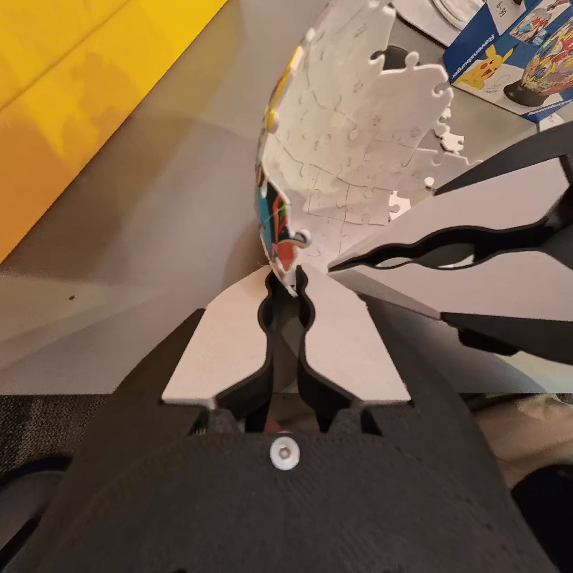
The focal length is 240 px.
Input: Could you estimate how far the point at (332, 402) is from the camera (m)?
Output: Estimated at 0.067m.
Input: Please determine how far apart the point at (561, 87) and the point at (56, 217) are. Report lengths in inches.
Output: Around 20.9in.
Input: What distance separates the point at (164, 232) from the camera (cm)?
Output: It's about 12.9cm away.
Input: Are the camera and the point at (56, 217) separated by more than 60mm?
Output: Yes.
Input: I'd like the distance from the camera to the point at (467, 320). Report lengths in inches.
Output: Estimated at 3.7in.
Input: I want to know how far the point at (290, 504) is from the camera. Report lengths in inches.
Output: Depth: 1.7in.
